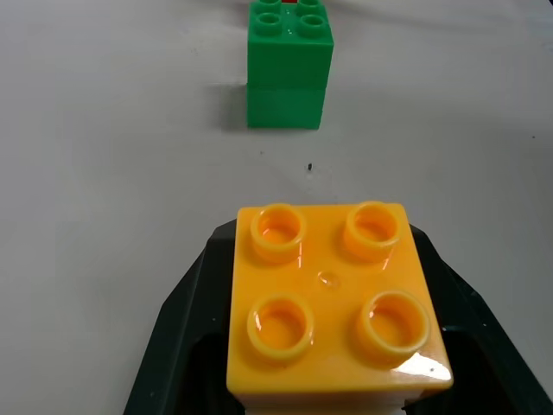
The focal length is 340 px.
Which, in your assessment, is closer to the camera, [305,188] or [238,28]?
[305,188]

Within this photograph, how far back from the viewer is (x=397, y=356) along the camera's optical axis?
0.054 meters

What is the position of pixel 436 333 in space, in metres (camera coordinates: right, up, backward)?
(0.028, -0.022, -0.060)

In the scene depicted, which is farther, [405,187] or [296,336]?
[405,187]

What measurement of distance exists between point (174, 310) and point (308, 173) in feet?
0.275

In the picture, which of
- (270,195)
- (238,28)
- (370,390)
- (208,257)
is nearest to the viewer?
(370,390)

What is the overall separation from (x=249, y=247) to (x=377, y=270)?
2.5cm

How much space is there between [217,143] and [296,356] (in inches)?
4.21

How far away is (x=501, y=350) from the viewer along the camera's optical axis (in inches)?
2.37

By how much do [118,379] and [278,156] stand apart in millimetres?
94

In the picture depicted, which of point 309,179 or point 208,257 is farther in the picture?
point 309,179

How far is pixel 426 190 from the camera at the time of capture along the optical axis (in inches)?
5.21

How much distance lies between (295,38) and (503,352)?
0.113 meters

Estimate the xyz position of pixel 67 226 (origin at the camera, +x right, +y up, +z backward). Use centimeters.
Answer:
(-7.1, -0.6, -11.5)

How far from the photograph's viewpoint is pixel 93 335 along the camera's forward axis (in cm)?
9.5

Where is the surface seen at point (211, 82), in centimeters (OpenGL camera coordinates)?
(-3.2, 6.2, -16.7)

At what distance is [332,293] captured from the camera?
0.061m

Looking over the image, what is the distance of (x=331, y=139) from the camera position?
148 mm

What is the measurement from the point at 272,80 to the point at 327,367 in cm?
10.8

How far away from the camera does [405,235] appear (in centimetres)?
7.0

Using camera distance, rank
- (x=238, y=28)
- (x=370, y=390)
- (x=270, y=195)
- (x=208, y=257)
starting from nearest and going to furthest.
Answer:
(x=370, y=390) → (x=208, y=257) → (x=270, y=195) → (x=238, y=28)

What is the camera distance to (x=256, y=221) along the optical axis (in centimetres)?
6.7

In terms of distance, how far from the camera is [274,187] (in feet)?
0.430
